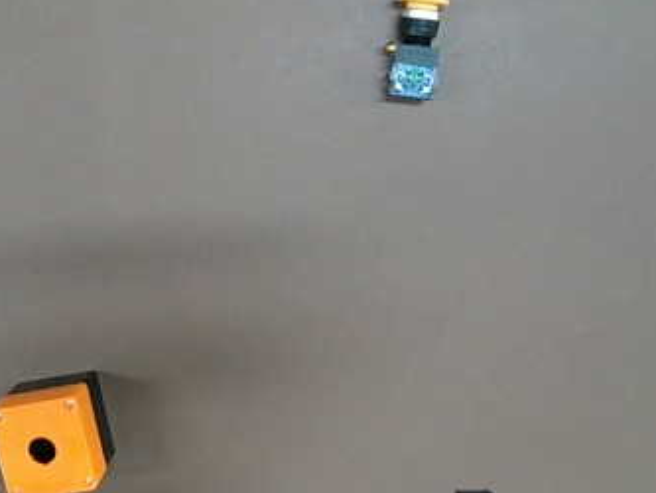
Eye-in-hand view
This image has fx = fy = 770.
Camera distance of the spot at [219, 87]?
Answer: ~596mm.
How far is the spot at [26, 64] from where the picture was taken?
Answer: ~587mm.
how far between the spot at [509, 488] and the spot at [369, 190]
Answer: ~283mm.
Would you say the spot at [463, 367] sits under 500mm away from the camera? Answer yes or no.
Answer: No.
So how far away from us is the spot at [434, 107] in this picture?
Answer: ~605mm.
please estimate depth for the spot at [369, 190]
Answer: ~614mm.
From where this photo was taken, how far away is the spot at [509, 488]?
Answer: ~663mm.
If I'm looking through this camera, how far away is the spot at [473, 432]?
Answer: ~653mm.
